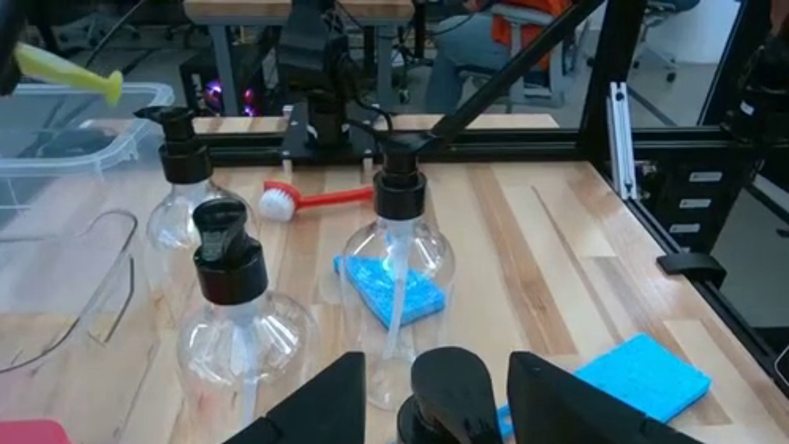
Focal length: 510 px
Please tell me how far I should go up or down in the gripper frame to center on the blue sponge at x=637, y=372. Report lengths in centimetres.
down: 13.1 cm

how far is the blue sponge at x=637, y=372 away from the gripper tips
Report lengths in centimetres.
32.0 cm

